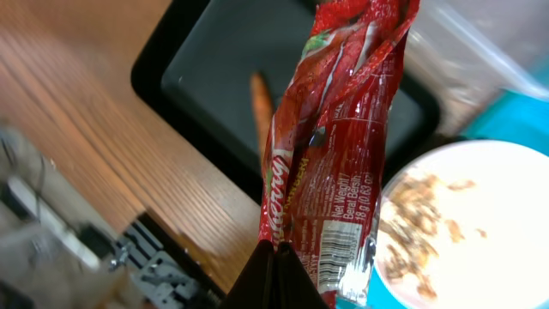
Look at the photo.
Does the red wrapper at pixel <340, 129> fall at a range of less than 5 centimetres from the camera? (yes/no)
No
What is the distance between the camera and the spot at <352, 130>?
Relative to the camera, the spot at <352, 130> sits at a depth of 10.8 centimetres.
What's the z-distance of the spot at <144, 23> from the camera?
The spot at <144, 23> sits 32.0 centimetres from the camera.
